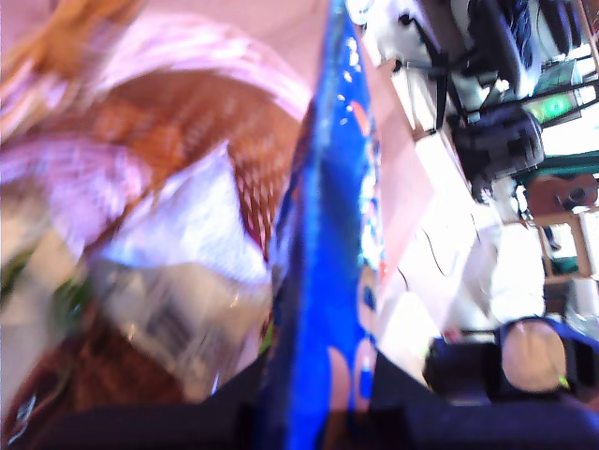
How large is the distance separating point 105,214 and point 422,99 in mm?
3090

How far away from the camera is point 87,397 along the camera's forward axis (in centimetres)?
20.8

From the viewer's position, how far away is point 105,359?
0.701 ft

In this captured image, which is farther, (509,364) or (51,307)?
(509,364)

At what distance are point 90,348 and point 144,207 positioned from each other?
0.079 meters

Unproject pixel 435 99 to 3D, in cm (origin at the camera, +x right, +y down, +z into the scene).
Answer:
(96.9, -97.3, 317.6)

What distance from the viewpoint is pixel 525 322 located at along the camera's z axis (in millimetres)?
383

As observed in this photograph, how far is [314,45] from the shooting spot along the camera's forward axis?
450mm

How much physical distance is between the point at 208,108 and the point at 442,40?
3710 millimetres

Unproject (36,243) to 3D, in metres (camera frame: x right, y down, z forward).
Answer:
(-0.133, 0.006, 0.210)

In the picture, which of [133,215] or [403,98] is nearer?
[133,215]

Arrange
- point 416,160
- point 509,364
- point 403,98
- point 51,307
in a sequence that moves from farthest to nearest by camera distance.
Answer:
point 403,98 → point 416,160 → point 509,364 → point 51,307

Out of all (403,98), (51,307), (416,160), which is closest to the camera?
(51,307)

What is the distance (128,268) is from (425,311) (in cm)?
36.3

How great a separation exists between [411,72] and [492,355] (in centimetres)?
292.5

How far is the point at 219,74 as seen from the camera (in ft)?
0.616

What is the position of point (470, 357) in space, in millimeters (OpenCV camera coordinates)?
(158, 123, 410)

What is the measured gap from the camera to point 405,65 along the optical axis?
9.646 feet

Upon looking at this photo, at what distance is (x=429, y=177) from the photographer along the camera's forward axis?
23.94 inches

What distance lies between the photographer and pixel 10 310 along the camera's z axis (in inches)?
7.85

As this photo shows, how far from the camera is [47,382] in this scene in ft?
0.667

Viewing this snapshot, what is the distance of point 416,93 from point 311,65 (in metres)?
2.766

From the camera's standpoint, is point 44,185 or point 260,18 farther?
point 260,18
